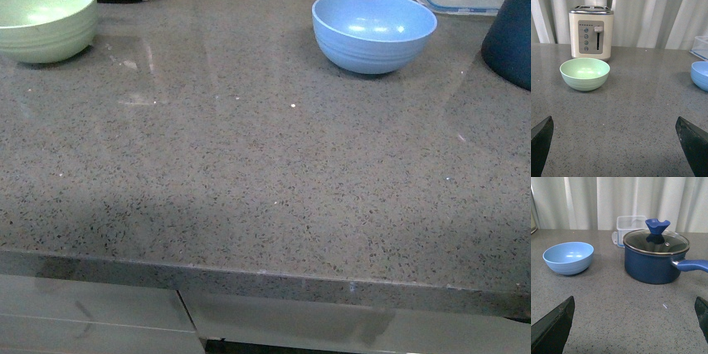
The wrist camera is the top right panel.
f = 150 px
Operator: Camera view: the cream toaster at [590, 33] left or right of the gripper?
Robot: Left.
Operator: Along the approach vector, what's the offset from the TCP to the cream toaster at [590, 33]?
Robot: 44.5 cm.
